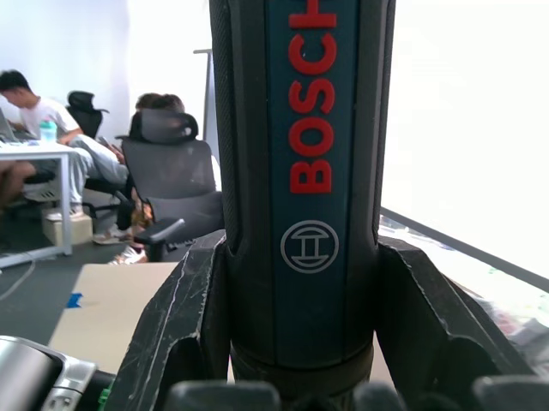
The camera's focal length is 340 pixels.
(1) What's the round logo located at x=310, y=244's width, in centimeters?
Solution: It measures about 1.2 cm.
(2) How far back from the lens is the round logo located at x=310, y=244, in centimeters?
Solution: Close to 6.7 cm.
